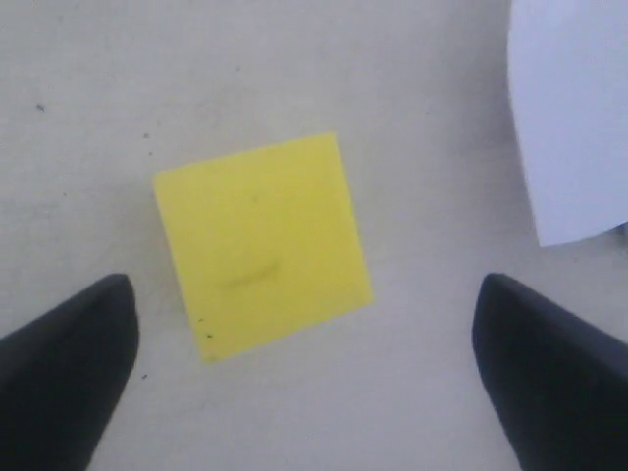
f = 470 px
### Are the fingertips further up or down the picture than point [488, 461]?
up

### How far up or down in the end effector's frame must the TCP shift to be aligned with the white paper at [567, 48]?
up 6.4 centimetres

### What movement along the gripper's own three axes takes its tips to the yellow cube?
left 1.4 centimetres; up 1.5 centimetres; forward 3.4 centimetres

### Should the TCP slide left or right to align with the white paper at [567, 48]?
right

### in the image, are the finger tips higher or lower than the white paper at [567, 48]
lower

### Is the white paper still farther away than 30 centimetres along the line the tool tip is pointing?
no

